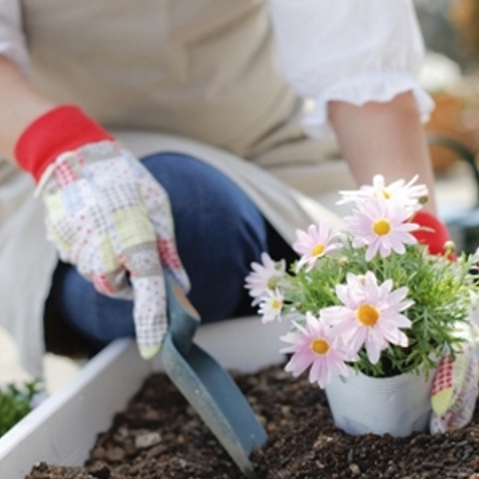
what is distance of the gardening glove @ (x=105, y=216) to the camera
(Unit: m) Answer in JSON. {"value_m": 1.50}
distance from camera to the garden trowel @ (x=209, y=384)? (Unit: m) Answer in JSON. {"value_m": 1.49}
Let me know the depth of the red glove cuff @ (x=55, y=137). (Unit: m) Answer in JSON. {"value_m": 1.54}
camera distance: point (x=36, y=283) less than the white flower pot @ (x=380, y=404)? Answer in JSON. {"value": false}
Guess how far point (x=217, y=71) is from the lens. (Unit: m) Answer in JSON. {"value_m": 1.82}
